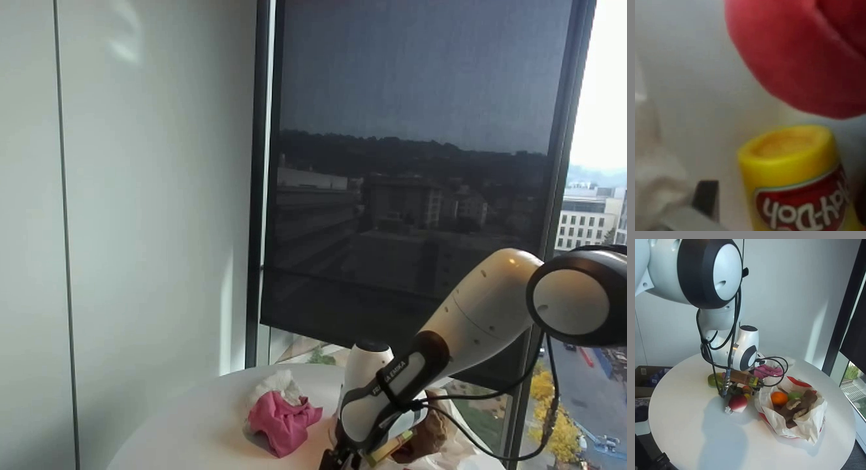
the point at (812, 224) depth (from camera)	156 mm
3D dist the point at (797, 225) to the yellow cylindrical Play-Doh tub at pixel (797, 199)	10 mm
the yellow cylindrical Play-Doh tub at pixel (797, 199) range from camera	154 mm
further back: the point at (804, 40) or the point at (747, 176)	The point at (747, 176)
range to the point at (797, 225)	156 mm
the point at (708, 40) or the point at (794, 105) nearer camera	The point at (794, 105)
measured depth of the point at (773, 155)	159 mm
